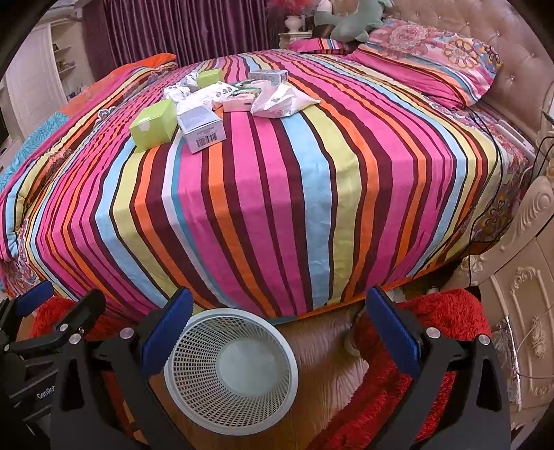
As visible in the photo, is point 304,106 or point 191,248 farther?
point 304,106

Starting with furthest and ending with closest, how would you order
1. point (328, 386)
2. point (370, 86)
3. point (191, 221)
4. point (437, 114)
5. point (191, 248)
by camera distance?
1. point (328, 386)
2. point (370, 86)
3. point (437, 114)
4. point (191, 248)
5. point (191, 221)

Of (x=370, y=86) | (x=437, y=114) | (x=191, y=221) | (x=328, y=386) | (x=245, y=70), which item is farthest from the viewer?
(x=245, y=70)

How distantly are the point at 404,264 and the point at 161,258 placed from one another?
0.42 metres

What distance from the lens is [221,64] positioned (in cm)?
77.2

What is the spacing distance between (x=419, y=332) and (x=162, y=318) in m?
0.11

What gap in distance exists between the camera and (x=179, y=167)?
0.739 feet

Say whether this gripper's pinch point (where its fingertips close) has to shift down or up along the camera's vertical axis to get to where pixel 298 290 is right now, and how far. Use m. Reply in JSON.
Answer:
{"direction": "down", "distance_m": 0.069}

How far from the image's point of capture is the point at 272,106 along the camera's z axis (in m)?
0.23

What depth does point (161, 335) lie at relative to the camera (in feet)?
0.23

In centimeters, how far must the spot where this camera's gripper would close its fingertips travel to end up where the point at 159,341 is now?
8.1

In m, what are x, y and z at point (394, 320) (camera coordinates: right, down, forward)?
(0.050, 0.040, 0.077)

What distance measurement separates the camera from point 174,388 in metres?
0.28

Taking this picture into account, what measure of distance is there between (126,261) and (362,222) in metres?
0.33

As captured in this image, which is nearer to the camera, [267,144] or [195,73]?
[267,144]

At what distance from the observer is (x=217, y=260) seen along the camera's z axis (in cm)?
26.3

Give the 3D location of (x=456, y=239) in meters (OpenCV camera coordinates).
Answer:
(0.394, 0.025, 0.354)

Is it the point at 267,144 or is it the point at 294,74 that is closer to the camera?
the point at 267,144

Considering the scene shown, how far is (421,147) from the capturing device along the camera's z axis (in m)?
0.23

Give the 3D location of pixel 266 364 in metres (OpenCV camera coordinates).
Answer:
(-0.037, 0.366, 0.485)

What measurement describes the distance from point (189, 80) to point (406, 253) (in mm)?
597

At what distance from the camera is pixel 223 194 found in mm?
213

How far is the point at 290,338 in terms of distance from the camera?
21.09 inches

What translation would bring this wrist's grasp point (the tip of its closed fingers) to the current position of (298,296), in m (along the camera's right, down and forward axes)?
(0.031, 0.084, 0.234)

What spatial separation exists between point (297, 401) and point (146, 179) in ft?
1.95

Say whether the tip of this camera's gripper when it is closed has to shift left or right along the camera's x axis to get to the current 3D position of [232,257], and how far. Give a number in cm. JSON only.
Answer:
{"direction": "left", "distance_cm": 6.2}

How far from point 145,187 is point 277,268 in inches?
8.11
